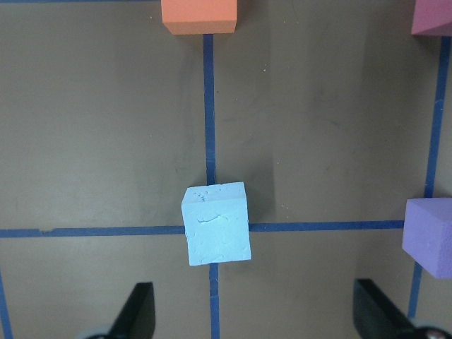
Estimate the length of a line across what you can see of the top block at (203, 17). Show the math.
Physical span: about 5.8 cm
Endpoints: (162, 17), (236, 17)
Apparent span = 236 - 162 = 74 px
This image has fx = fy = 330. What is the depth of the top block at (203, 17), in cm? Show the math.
Depth = focal length * physical span / apparent span = 330 * 5.8 / 74 = 25.9 cm
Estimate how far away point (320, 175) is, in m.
0.351
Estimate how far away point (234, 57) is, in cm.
32.1
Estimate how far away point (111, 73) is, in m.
0.322
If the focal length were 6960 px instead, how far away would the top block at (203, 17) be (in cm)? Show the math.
Depth = focal length * physical span / apparent span = 6960 * 5.8 / 74 = 545.5 cm
